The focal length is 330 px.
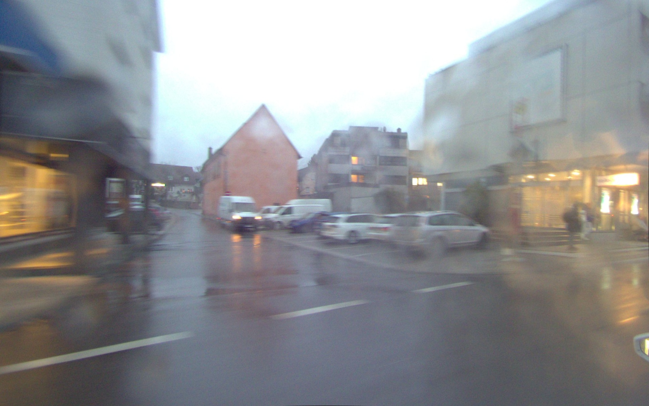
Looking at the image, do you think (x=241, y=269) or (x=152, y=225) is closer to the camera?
(x=152, y=225)

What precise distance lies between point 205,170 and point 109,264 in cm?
4031

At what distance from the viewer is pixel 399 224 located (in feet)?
40.1

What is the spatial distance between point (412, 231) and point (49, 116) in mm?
10458

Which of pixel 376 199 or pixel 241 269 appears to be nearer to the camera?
pixel 376 199

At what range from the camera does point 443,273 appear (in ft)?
28.0

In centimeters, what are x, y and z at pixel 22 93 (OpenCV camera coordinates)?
(-502, -177, 549)

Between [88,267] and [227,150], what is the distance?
91.7 feet

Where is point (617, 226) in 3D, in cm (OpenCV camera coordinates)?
(1552, 106, 1779)

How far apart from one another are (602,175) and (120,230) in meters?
21.4

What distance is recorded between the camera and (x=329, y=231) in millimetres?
16309

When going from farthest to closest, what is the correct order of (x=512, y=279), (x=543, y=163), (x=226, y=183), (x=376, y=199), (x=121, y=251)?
(x=226, y=183) > (x=376, y=199) > (x=543, y=163) > (x=121, y=251) > (x=512, y=279)

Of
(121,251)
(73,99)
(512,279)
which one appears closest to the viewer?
(73,99)

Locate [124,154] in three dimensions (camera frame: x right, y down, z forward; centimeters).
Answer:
(-681, -164, 1121)

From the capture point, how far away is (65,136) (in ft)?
24.6

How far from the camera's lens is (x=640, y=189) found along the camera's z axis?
18935 mm

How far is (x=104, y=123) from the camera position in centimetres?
889

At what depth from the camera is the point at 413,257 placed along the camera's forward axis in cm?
1078

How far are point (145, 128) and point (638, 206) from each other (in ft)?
88.7

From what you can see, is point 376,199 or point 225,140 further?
point 225,140

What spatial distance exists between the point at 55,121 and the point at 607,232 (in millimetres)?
23002

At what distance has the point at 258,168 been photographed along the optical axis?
36314 mm

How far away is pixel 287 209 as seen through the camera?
26.3 meters
